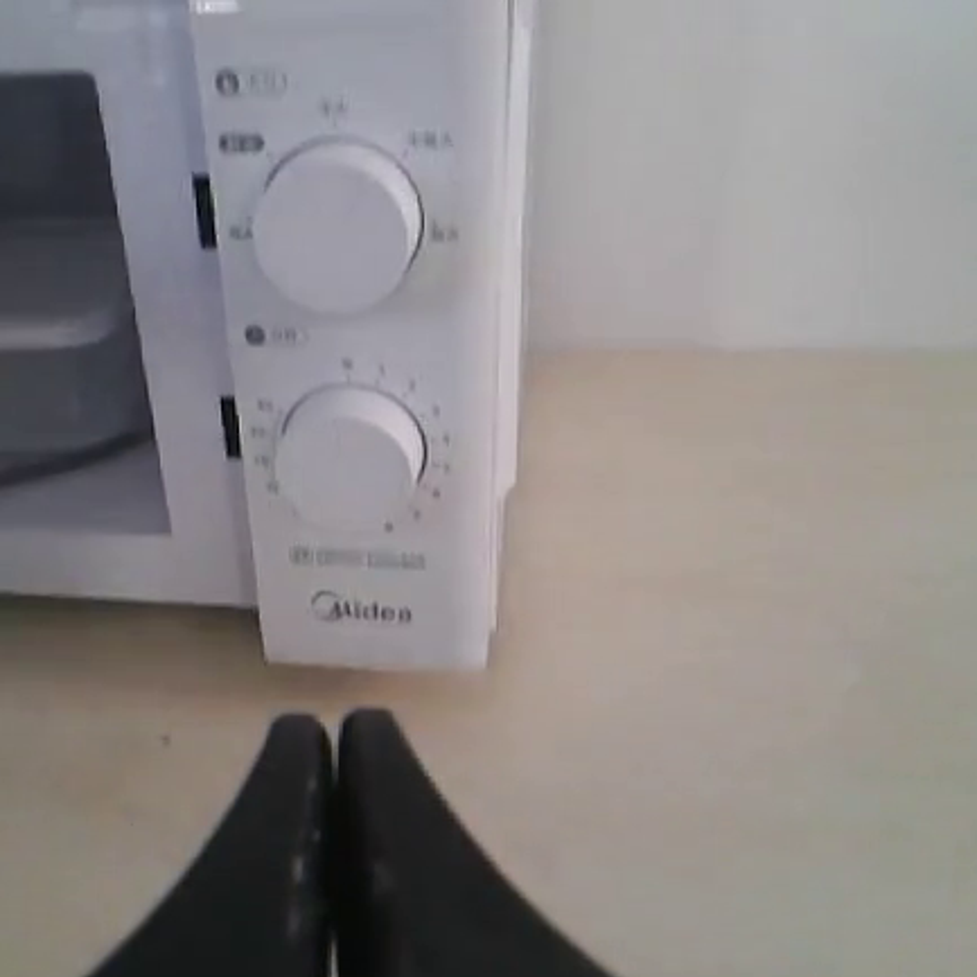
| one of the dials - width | 1.7 inches |
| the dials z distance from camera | 11.7 inches |
